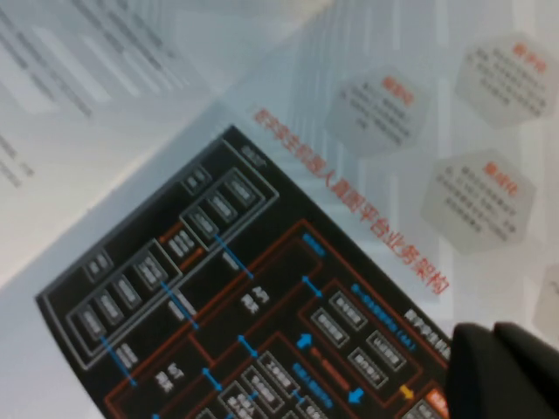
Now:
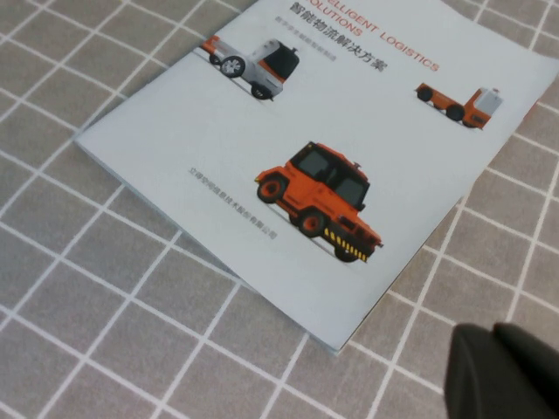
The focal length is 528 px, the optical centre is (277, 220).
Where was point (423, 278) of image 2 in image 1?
out of view
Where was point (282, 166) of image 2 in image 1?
out of view
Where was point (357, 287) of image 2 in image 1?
out of view
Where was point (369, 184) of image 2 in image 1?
out of view
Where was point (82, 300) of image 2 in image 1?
out of view
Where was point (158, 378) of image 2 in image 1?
out of view
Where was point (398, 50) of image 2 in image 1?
out of view
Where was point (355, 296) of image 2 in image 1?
out of view
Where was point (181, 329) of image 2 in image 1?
out of view
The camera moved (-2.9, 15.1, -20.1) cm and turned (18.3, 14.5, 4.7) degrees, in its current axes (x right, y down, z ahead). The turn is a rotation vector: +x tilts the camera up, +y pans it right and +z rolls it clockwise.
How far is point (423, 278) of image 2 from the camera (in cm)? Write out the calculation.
Match in image 1: out of view, so can't triangulate
Depth by eye ≈ 31.4 cm
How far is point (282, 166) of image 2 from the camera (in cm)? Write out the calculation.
Match in image 1: out of view, so can't triangulate
Depth by eye ≈ 33.8 cm
